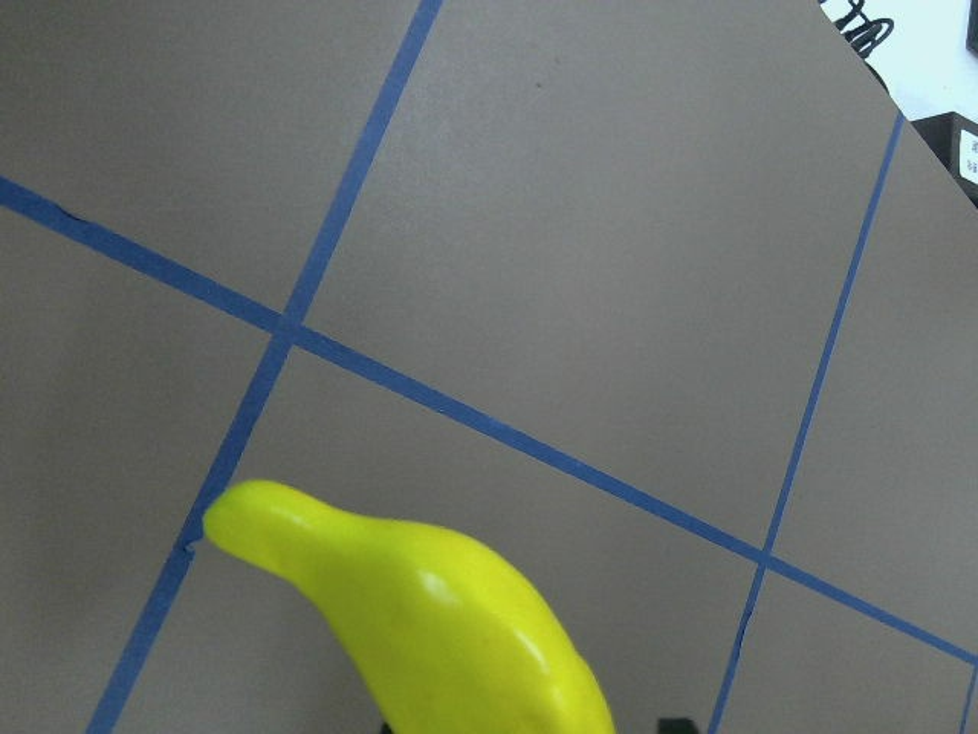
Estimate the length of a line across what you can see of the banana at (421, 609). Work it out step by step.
Real span ≈ 4.7 cm
Edge pixels: (359, 670), (487, 547)
Span in the image = √((487 − 359)² + (670 − 547)²) = 178 px
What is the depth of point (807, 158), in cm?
53.5
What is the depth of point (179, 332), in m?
0.30
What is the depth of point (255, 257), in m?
0.32
